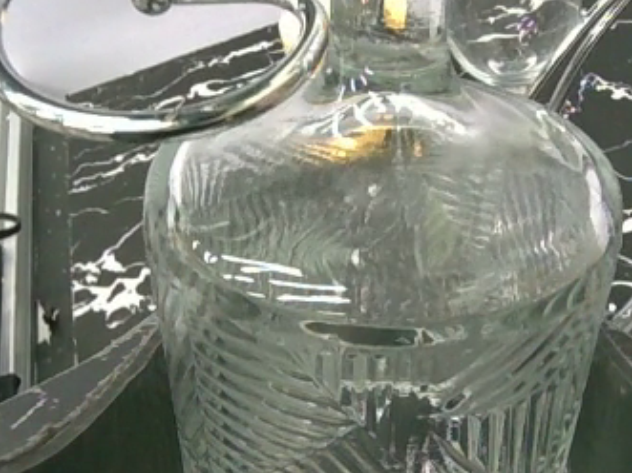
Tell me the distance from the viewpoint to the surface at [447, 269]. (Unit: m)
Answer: 0.09 metres
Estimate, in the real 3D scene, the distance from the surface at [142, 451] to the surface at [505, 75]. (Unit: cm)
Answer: 34 centimetres
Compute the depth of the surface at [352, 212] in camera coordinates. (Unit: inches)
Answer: 4 inches
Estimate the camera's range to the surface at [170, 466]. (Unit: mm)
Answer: 128 millimetres
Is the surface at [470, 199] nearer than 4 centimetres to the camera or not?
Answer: No
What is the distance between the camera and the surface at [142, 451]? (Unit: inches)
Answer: 4 inches
